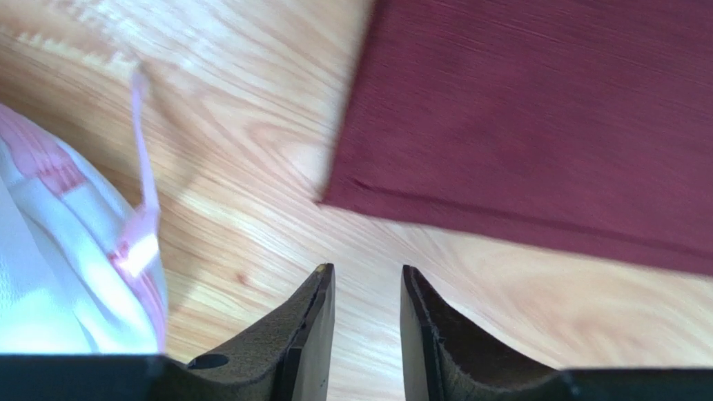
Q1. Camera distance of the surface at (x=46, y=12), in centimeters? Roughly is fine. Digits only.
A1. 14

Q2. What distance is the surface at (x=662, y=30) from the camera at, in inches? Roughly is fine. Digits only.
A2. 6

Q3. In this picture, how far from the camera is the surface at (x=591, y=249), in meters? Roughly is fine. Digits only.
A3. 0.22

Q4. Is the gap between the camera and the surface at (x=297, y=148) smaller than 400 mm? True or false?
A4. True

